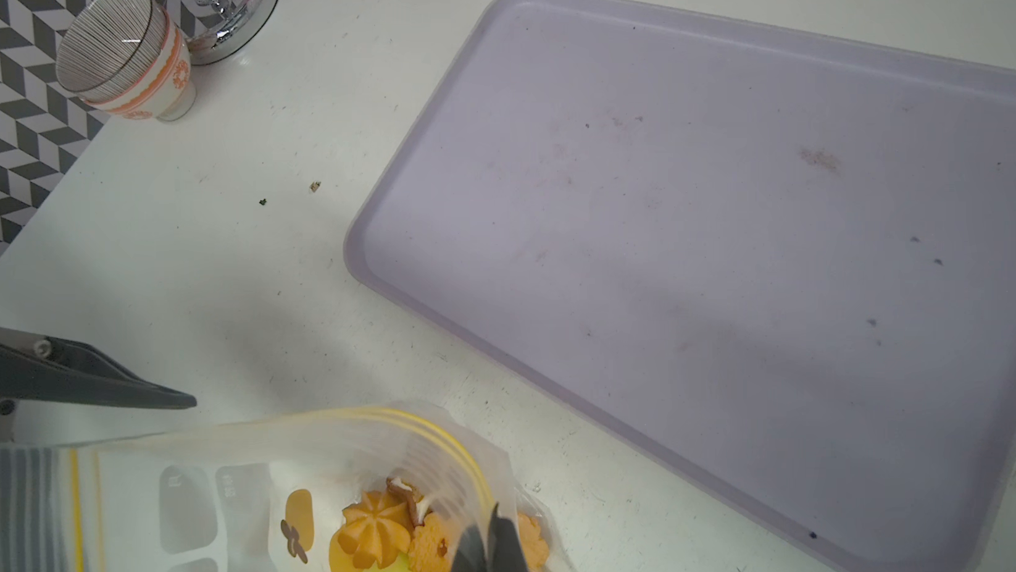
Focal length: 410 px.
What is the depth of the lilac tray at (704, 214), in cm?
25.4
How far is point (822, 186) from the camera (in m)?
0.25
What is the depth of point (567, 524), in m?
0.23
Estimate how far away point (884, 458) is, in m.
0.20
